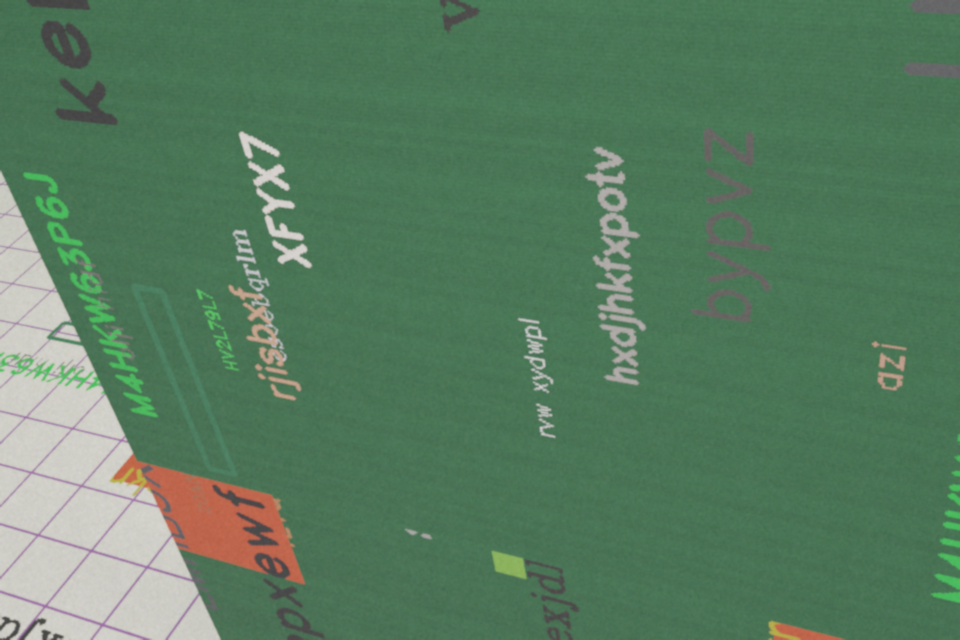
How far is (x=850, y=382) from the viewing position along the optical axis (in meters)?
0.175

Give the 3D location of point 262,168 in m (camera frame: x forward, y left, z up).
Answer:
(0.198, 0.038, 0.026)

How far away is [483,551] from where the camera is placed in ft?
0.803

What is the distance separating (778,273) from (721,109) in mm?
28

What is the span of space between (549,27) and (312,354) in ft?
0.306

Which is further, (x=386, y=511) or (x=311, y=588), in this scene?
(x=311, y=588)

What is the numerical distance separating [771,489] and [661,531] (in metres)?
0.027

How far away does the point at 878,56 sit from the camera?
0.464ft

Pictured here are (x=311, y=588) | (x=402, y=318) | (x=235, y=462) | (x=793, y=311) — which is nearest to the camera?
(x=793, y=311)

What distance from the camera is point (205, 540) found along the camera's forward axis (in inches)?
11.51

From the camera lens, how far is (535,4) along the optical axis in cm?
15.6

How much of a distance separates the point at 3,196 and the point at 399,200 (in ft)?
1.571

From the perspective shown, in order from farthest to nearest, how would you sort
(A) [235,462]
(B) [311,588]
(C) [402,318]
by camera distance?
(B) [311,588]
(A) [235,462]
(C) [402,318]

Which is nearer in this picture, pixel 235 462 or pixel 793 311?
pixel 793 311

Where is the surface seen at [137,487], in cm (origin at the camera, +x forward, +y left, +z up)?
(41.6, 12.5, -6.1)

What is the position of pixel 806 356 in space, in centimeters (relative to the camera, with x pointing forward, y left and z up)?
(17.6, -5.0, -0.6)

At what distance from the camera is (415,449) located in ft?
0.759

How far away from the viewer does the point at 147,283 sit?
0.232 m

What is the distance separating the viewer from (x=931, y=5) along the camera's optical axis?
0.135 metres

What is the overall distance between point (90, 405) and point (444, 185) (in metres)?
0.317

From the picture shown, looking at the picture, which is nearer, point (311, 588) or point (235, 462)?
point (235, 462)

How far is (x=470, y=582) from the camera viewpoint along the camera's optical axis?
25.4 centimetres
